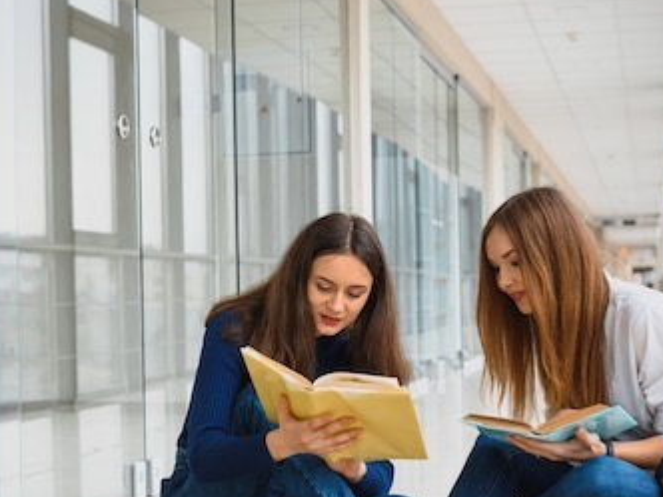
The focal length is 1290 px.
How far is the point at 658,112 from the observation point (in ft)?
50.9

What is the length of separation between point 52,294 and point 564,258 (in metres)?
1.87

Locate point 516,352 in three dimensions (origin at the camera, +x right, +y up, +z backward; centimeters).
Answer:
(38, -21, -263)

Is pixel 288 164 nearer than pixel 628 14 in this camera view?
Yes

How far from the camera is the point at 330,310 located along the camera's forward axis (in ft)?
8.49

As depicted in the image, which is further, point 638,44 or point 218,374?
point 638,44

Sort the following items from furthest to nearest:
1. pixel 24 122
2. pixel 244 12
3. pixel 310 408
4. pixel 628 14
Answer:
pixel 628 14
pixel 244 12
pixel 24 122
pixel 310 408

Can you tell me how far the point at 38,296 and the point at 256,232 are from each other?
1.91 m

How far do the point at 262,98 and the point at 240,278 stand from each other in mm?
906

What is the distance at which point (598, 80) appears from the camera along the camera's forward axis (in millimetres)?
13319

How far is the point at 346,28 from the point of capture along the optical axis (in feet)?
24.9

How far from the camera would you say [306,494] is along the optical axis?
2505mm

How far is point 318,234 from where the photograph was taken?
102 inches

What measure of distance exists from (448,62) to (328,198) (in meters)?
4.22

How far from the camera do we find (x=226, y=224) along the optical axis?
204 inches

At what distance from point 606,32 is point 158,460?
7.37 m

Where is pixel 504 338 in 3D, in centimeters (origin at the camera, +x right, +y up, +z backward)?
(35, -18, -263)

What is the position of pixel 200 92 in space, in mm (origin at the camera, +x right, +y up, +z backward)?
(-501, 595, -4971)

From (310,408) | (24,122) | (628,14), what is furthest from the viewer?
(628,14)

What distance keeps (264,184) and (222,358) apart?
126 inches

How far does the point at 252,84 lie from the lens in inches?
222

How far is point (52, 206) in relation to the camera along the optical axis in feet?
12.7

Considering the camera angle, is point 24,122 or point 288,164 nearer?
point 24,122
